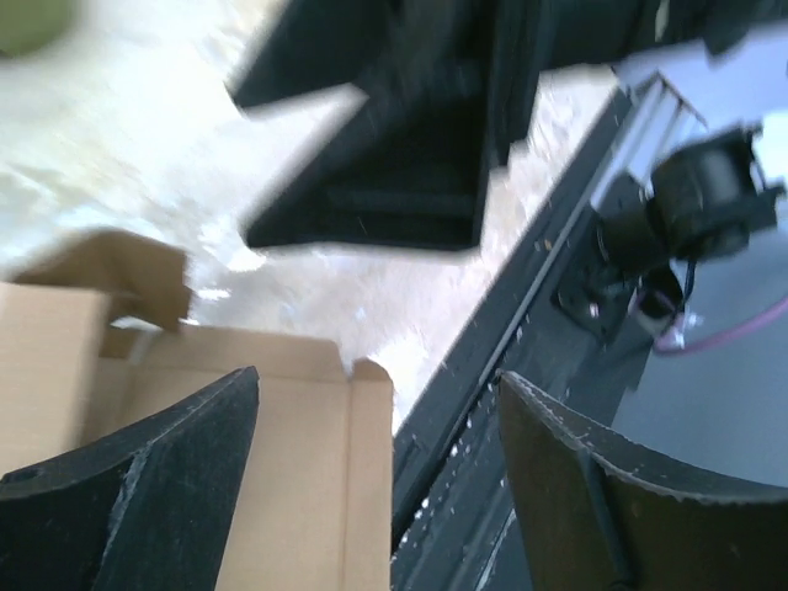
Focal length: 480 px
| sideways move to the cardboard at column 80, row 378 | left by 9.1 centimetres |
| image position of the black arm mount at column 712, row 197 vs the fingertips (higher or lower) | higher |
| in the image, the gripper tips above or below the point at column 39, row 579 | above |
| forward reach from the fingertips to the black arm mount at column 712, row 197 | 19.8 centimetres |
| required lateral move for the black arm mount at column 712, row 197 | right |
